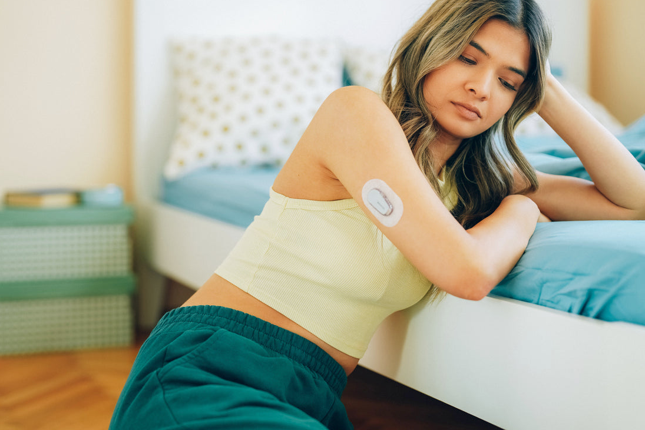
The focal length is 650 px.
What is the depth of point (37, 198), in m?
2.15
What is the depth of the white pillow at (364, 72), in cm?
240.4
